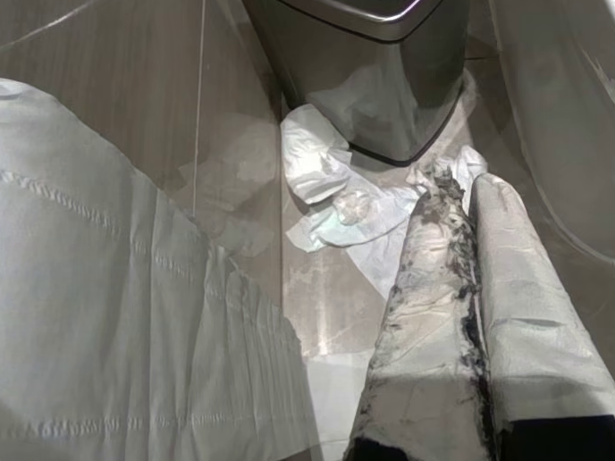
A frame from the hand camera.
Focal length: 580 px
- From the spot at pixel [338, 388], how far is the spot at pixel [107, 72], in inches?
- ~17 inches.
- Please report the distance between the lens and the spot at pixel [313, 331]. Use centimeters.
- ~75 centimeters.
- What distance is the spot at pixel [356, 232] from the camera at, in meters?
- ~0.77 meters.
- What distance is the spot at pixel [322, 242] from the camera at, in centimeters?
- ~78 centimeters.
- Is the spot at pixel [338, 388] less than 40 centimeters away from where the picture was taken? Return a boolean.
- False
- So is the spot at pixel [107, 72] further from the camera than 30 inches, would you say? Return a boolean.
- False
